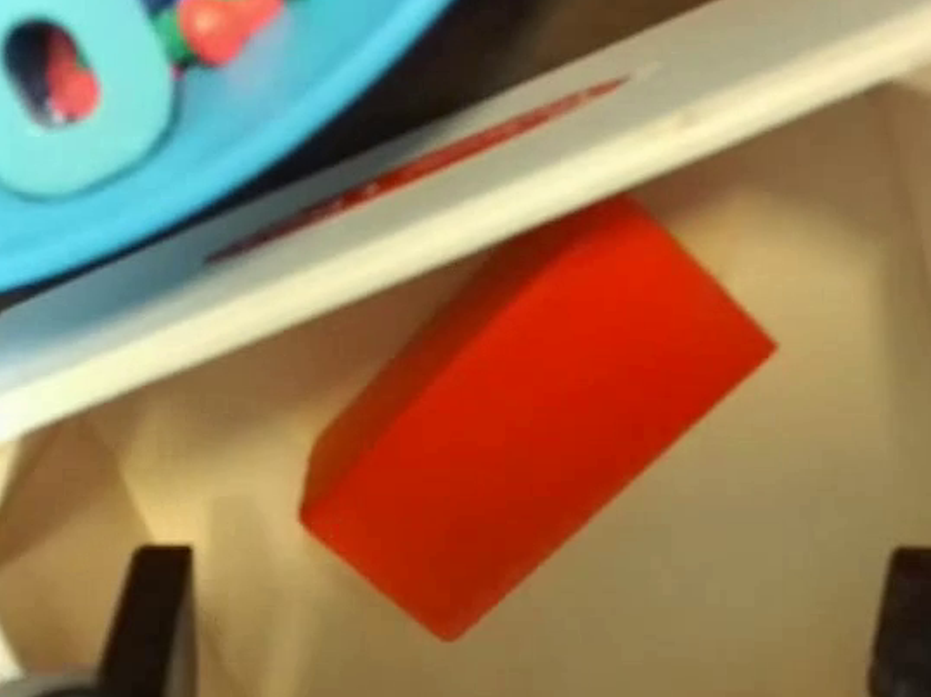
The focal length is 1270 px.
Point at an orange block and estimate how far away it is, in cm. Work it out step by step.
Location: (587, 348)
Edge pixels: (352, 565), (686, 253)
Apparent size = sqrt((686 - 352)^2 + (565 - 253)^2) = 457 px
Actual size ≈ 5.7 cm
Depth = focal length * actual size / apparent size = 1270 * 5.7 / 457 = 15.8 cm
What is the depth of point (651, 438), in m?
0.16
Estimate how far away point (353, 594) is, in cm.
20.7
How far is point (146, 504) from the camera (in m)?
0.20
